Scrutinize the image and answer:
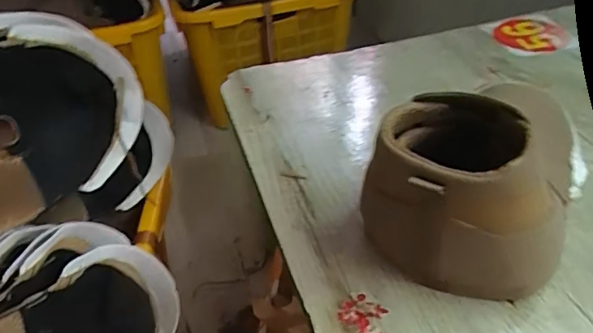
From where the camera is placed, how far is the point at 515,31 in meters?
0.736

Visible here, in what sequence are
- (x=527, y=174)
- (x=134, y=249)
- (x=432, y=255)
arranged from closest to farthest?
1. (x=527, y=174)
2. (x=432, y=255)
3. (x=134, y=249)

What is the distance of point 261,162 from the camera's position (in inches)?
20.45

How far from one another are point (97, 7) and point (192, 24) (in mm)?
261

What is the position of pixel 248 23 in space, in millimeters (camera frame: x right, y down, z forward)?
(-131, -388, 1348)

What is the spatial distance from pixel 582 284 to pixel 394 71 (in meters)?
0.369

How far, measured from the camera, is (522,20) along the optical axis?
29.45 inches

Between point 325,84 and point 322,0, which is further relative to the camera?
point 322,0

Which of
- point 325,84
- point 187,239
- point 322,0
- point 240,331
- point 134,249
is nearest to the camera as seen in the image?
point 134,249

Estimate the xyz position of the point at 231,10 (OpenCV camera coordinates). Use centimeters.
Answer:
(-17.1, -40.9, 130.5)

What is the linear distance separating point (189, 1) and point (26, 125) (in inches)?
39.70

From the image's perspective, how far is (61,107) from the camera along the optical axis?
0.514 meters

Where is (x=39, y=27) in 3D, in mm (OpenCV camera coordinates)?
(-240, -130, 466)

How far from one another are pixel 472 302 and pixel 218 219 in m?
0.886

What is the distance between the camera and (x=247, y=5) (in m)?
1.306

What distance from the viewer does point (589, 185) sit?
0.464m

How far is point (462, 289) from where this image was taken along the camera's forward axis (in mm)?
367

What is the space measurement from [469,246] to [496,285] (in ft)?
0.140

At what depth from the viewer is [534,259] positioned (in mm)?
334

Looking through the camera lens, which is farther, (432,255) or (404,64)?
(404,64)

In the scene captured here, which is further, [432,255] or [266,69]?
[266,69]

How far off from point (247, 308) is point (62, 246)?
57.3cm

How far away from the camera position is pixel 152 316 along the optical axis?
1.615 feet
